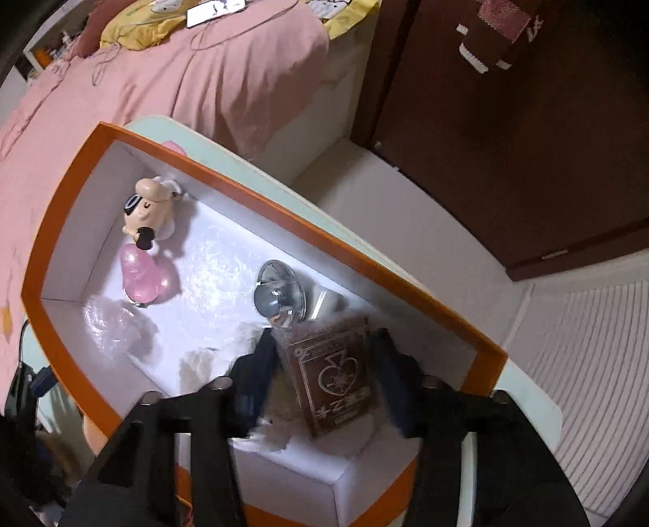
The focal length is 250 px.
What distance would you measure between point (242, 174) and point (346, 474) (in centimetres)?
21.3

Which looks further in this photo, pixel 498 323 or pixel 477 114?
pixel 498 323

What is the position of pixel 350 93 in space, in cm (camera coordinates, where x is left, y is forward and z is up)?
(-7.8, 58.0, 51.1)

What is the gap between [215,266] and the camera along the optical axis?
14.1 cm

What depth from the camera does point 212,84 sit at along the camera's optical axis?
27.2 cm

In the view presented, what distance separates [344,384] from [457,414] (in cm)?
5.9

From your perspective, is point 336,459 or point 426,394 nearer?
point 426,394

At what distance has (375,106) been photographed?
0.572 metres

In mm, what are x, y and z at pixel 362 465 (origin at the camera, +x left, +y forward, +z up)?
(-25, 123, -123)

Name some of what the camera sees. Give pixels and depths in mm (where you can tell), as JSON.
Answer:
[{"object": "brown card box", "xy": [338, 377], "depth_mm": 107}, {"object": "orange box", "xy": [284, 221]}]

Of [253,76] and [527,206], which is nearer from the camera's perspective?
[253,76]

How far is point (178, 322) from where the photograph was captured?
13.4 cm

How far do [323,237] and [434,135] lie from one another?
0.625 m

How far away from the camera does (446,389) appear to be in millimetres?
71

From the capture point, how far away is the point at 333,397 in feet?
0.349

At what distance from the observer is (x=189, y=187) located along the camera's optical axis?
4.93 inches

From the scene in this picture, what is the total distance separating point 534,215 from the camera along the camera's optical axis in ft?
1.495

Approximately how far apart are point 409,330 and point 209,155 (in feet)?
0.591
